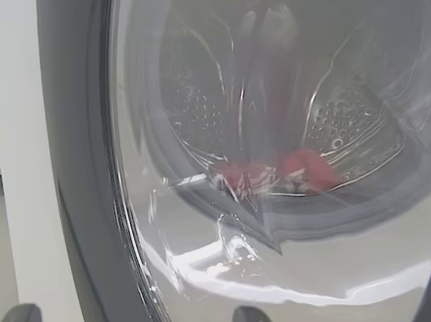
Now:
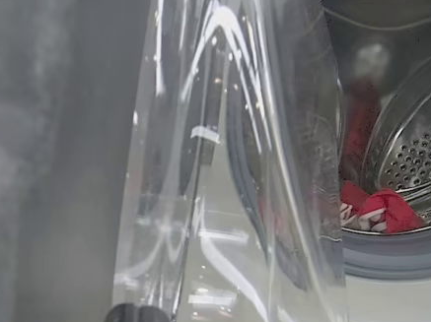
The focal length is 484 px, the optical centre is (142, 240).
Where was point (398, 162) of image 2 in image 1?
[318, 126]
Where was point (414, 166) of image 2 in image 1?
[334, 129]
